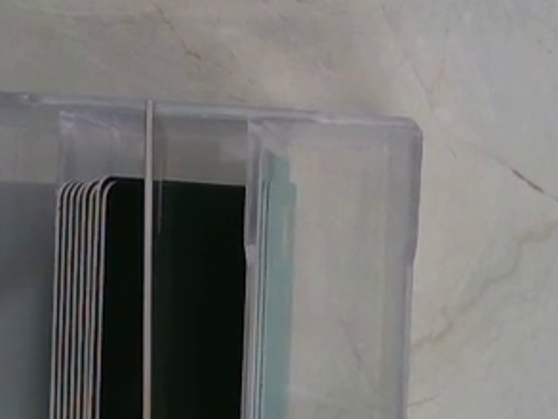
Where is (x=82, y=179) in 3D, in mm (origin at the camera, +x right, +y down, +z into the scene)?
(-34, -5, 126)

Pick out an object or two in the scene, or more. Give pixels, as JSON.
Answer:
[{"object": "thin card", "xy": [149, 275]}, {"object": "clear stand", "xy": [345, 294]}]

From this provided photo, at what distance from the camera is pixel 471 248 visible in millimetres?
201

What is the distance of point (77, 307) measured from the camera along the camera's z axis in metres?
0.11

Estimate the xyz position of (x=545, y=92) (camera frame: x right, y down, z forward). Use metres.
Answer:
(0.067, -0.030, 0.205)

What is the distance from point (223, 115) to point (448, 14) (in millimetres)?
64

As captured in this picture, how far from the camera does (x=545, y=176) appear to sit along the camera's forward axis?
8.10 inches

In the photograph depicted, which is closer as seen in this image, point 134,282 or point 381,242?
point 134,282

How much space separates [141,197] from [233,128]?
6.1 centimetres

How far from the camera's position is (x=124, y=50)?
0.574 feet

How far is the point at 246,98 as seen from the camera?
0.602 ft

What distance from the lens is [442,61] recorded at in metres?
0.20

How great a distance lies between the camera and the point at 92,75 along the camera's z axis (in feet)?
0.57

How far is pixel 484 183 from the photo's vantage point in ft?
0.66

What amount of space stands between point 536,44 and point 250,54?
0.07m

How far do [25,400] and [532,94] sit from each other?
149 mm

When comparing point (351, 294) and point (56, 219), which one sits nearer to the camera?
point (56, 219)

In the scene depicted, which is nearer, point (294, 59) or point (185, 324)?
point (185, 324)
